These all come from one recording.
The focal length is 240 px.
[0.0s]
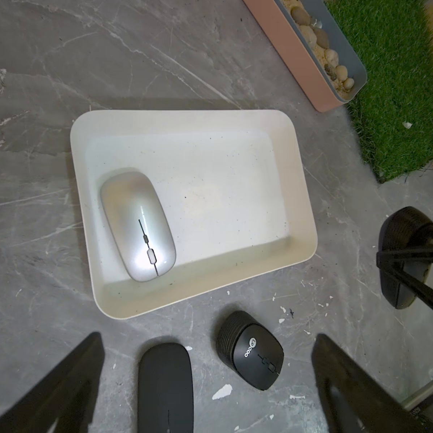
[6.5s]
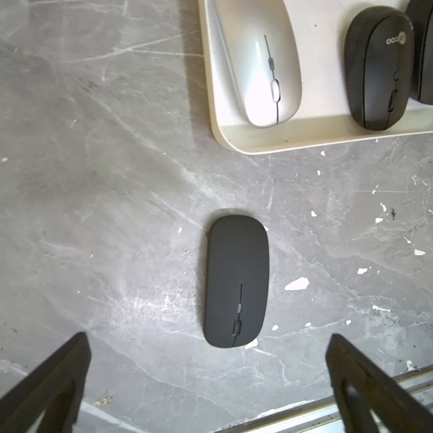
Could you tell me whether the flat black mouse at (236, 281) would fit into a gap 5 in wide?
yes
